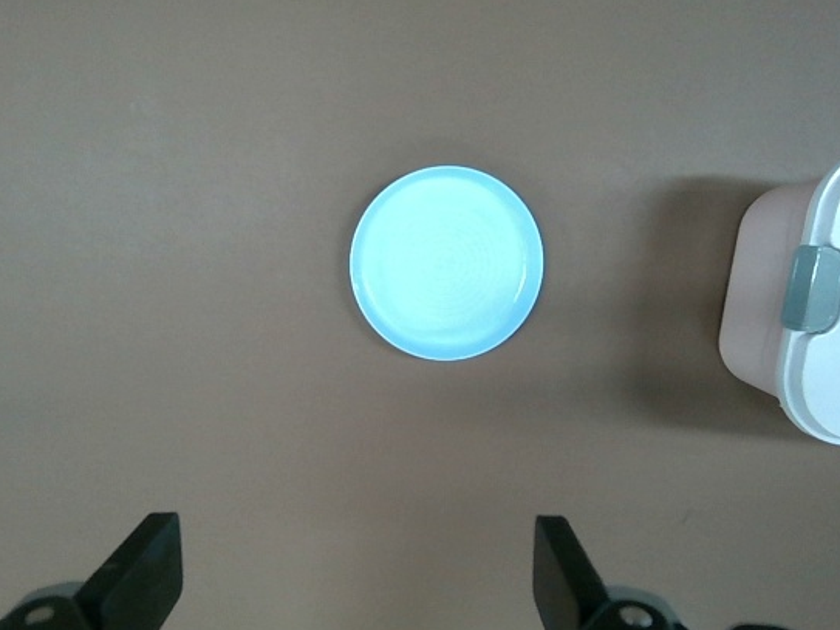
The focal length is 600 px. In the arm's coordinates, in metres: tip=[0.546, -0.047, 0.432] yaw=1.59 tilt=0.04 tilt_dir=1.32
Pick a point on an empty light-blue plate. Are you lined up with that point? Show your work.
Empty light-blue plate: pixel (447, 263)
Spot straight below the gripper: (369, 342)
Gap right in the picture ≈ 0.078 m
Gap up in the picture ≈ 0.077 m
Picture right, in the arm's axes = (cos(yaw), sin(yaw)) = (cos(1.59), sin(1.59)) = (-0.019, 1.000)
Picture up, in the arm's axes = (-sin(yaw), cos(yaw)) = (-1.000, -0.019)
Move = gap right * picture right + gap up * picture up = 0.078 * (-0.019, 1.000) + 0.077 * (-1.000, -0.019) = (-0.078, 0.077) m
Target = tip + move = (0.546, -0.047) + (-0.078, 0.077) = (0.468, 0.030) m
Length of the move = sqrt((-0.078)^2 + 0.077^2) = 0.110 m
Lined up (within 0.02 m)? 0.110 >= 0.02, so no
